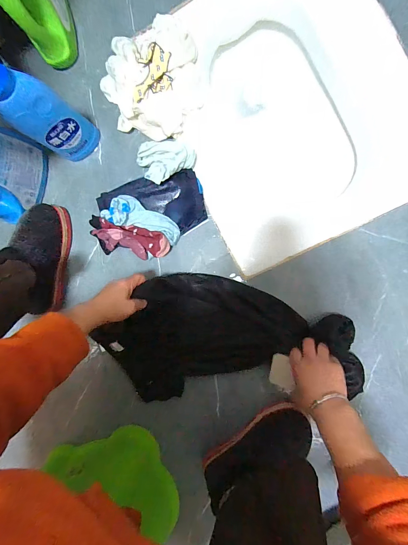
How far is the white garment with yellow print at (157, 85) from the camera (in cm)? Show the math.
Opposite edges: (158, 14), (158, 141)
True size ≈ 24.8 cm
Apparent size = 141 - 14 = 127 px
Focal length ≈ 270 px
Depth = focal length · true size / apparent size = 270 · 24.8 / 127 = 52.7 cm
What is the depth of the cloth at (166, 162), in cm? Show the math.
Opposite edges: (136, 160), (196, 160)
True size ≈ 11.7 cm
Apparent size = 196 - 136 = 60 px
Depth = focal length · true size / apparent size = 270 · 11.7 / 60 = 52.6 cm
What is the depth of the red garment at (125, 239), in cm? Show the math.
Opposite edges: (90, 231), (169, 251)
True size ≈ 16.8 cm
Apparent size = √((169 - 90)² + (251 - 231)²) = 81 px
Depth = focal length · true size / apparent size = 270 · 16.8 / 81 = 56.0 cm
